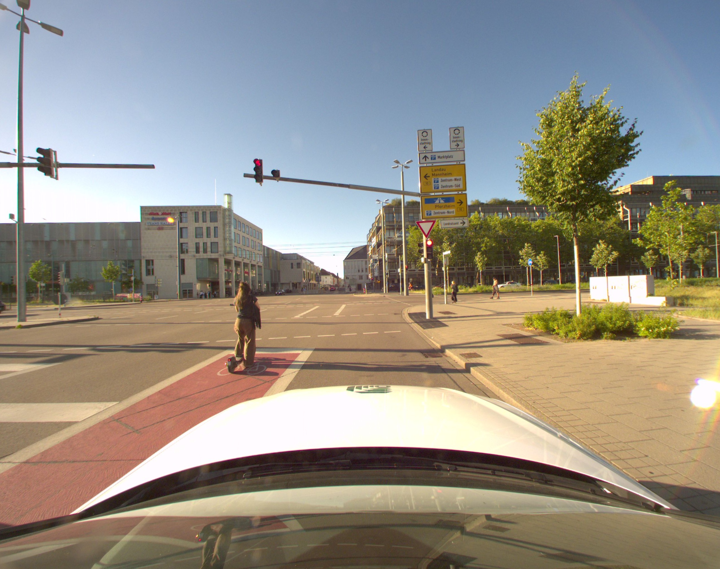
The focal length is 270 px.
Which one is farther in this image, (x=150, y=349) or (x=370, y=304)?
(x=370, y=304)

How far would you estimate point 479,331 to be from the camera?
25.2ft

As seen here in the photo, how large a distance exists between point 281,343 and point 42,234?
86401 mm

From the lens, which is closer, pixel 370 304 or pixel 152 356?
pixel 152 356

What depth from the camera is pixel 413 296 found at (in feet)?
90.6

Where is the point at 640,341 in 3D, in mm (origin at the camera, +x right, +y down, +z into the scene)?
(5710, 1201, 5593)

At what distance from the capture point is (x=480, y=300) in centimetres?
2070

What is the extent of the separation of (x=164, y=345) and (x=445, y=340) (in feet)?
24.1

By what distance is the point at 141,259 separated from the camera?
60173mm

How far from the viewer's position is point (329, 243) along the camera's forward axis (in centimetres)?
3415

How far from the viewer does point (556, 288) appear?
31.3 m

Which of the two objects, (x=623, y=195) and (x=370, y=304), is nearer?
(x=623, y=195)

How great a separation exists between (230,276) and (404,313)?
7003cm

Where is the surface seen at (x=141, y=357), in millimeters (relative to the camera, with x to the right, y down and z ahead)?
(-4922, 1613, 5926)

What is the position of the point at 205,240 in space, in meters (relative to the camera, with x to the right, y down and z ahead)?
(-36.31, -9.47, 61.45)

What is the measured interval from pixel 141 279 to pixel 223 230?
20.4 m

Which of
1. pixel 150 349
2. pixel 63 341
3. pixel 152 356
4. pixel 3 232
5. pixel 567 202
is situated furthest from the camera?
pixel 3 232

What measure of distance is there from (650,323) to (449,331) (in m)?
4.32

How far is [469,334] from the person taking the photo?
7.50m

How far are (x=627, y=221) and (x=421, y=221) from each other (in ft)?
291

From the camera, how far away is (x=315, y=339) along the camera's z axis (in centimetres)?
747

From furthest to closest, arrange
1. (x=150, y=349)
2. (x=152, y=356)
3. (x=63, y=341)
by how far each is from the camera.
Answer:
(x=63, y=341), (x=150, y=349), (x=152, y=356)

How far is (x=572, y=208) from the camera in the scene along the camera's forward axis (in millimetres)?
7312
